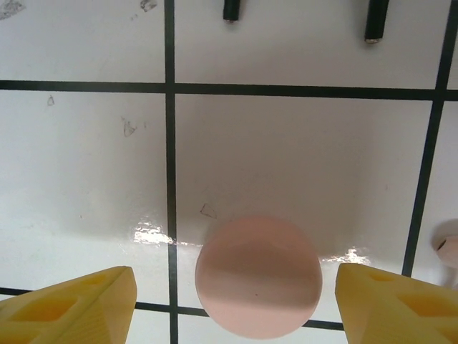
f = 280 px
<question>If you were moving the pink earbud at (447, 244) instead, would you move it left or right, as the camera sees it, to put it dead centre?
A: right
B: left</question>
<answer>B</answer>
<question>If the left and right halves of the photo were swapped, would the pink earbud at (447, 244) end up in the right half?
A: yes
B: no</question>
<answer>B</answer>
